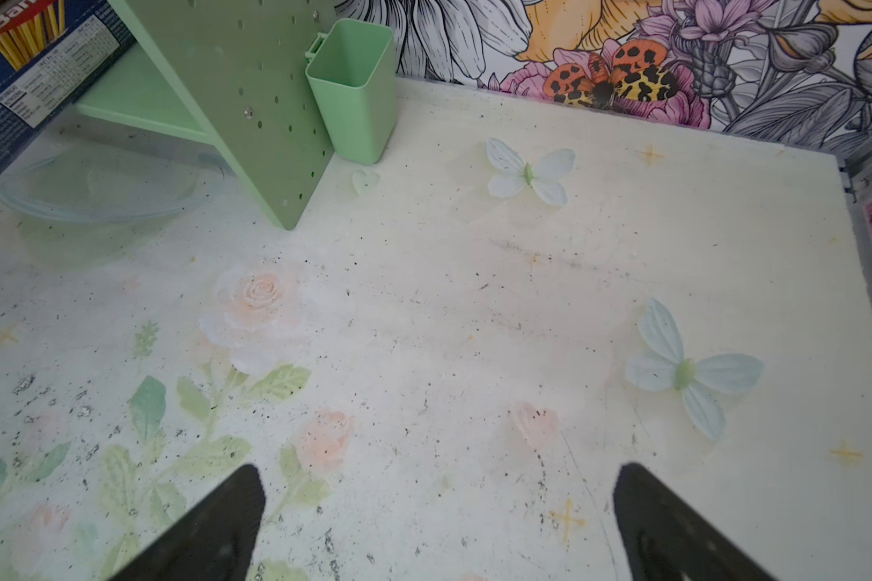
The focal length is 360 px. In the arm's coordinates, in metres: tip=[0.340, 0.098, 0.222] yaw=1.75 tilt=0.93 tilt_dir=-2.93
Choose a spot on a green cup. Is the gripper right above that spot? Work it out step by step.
Green cup: at (350, 70)
Going straight down, the gripper lands at: (445, 475)
Offset right in the picture ≈ -0.097 m
Offset up in the picture ≈ 0.370 m
Picture right, in the arm's axes = (cos(yaw), sin(yaw)) = (cos(1.75), sin(1.75)) = (-0.178, 0.984)
Picture up, in the arm's axes = (-sin(yaw), cos(yaw)) = (-0.984, -0.178)
Move = offset right × picture right + offset up × picture up = -0.097 × (-0.178, 0.984) + 0.370 × (-0.984, -0.178) = (-0.347, -0.161) m
Target = tip + move = (0.340, 0.098) + (-0.347, -0.161) = (-0.007, -0.063) m
Distance to move = √((-0.347)² + (-0.161)²) = 0.383 m
Lined up (within 0.02 m)? 0.383 ≥ 0.02, so no
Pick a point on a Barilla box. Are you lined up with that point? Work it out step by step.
Barilla box: at (53, 36)
Going straight down, the gripper lands at: (445, 475)
Offset right in the picture ≈ -0.293 m
Offset up in the picture ≈ 0.286 m
Picture right, in the arm's axes = (cos(yaw), sin(yaw)) = (cos(1.75), sin(1.75)) = (-0.178, 0.984)
Picture up, in the arm's axes = (-sin(yaw), cos(yaw)) = (-0.984, -0.178)
Move = offset right × picture right + offset up × picture up = -0.293 × (-0.178, 0.984) + 0.286 × (-0.984, -0.178) = (-0.229, -0.339) m
Target = tip + move = (0.340, 0.098) + (-0.229, -0.339) = (0.111, -0.241) m
Distance to move = √((-0.229)² + (-0.339)²) = 0.409 m
Lined up (within 0.02 m)? 0.409 ≥ 0.02, so no
